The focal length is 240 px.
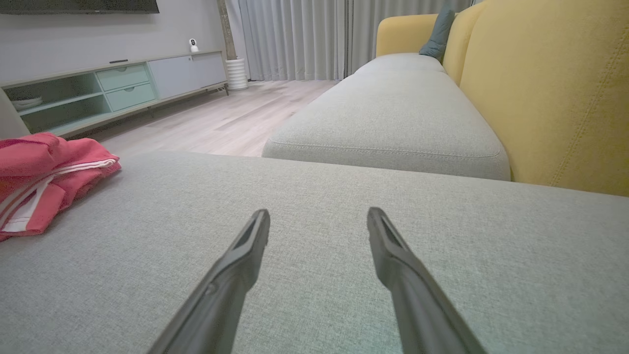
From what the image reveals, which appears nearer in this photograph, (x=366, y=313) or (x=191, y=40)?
(x=366, y=313)

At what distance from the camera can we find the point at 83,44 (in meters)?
1.80

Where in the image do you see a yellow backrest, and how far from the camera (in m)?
(550,89), 0.395 m

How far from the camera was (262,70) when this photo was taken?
3.73 meters

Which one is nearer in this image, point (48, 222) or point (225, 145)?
point (48, 222)

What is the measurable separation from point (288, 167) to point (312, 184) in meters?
0.08

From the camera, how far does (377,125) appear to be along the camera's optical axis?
55.8 centimetres

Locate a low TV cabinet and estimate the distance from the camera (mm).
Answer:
[118,82], 1798 mm

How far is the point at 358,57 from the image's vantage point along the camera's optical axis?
3.23 meters

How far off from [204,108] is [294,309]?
267.0 centimetres

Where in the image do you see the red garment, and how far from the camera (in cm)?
[44, 166], 26.3 cm

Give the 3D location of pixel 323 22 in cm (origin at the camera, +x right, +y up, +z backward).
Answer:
(10.5, 227.8, -312.3)

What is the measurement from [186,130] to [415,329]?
214.3 cm

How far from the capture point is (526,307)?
0.15 metres

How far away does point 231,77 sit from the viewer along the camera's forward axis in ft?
10.11

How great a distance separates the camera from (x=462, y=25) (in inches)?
51.27

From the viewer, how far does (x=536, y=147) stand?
0.42m

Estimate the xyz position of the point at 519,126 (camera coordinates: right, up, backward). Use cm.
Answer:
(42.2, 14.5, -48.8)

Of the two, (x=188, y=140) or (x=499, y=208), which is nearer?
(x=499, y=208)

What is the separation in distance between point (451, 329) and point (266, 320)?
0.13 metres
